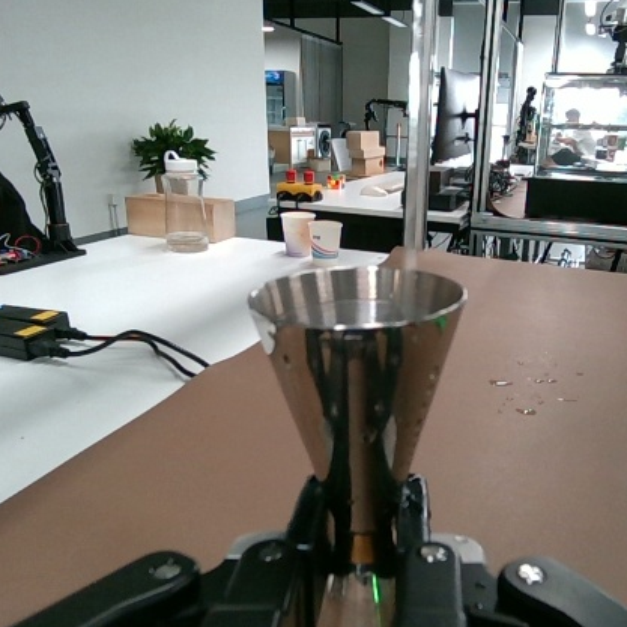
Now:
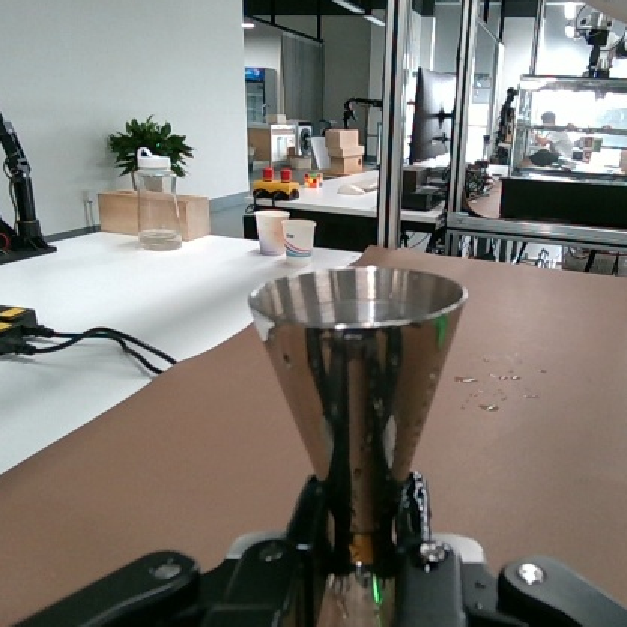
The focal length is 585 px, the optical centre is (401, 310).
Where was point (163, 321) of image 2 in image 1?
[192, 323]
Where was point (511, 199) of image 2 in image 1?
[536, 198]
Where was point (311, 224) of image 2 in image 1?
[338, 226]
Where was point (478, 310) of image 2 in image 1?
[508, 311]
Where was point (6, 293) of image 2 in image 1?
[39, 297]
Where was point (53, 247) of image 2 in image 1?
[82, 250]
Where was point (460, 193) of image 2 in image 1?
[485, 193]
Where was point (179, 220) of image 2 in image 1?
[206, 222]
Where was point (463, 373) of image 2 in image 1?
[498, 376]
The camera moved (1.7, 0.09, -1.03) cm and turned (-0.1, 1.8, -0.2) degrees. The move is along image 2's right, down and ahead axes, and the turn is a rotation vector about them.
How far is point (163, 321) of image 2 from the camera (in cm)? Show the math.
Match in image 1: (192, 323)
Lens distortion: small
Corrected for the turn = (192, 323) rotated by (0.1, -1.8, 0.2) degrees = (171, 321)
Disparity in x = 171 - 163 = 8 px, too small to triangulate
Depth by eye ≈ 84.3 cm
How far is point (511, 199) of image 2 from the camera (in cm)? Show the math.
Match in image 1: (536, 198)
Lens distortion: small
Corrected for the turn = (536, 198) rotated by (0.1, -1.8, 0.2) degrees = (517, 198)
Disparity in x = 517 - 511 = 6 px, too small to triangulate
Depth by eye ≈ 184.9 cm
